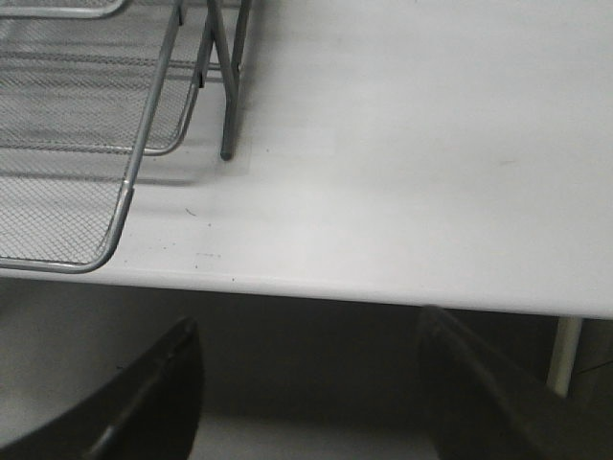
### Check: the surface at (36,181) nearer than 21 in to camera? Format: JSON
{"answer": true}

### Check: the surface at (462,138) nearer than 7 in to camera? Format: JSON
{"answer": false}

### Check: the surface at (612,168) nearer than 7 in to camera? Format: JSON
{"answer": false}

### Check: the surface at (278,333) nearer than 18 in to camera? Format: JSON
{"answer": false}

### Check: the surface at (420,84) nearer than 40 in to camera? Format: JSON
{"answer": true}

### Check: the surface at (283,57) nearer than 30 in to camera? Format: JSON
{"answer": true}

